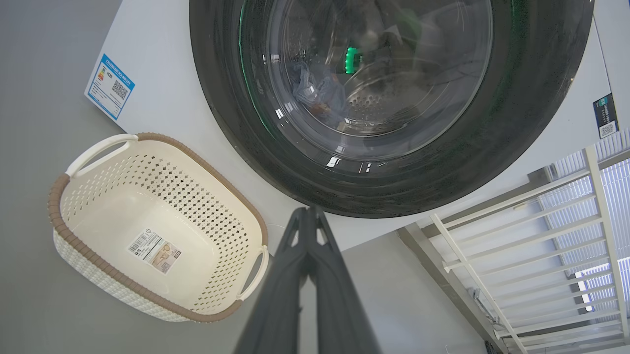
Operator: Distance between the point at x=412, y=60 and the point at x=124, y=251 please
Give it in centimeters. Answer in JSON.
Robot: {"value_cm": 54.0}
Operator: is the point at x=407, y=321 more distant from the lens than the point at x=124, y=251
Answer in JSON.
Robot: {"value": true}
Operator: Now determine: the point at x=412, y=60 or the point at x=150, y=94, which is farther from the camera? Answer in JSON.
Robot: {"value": "point at x=150, y=94"}
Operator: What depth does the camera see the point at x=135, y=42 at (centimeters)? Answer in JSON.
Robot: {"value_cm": 35.7}
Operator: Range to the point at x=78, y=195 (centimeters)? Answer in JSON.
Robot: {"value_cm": 32.2}
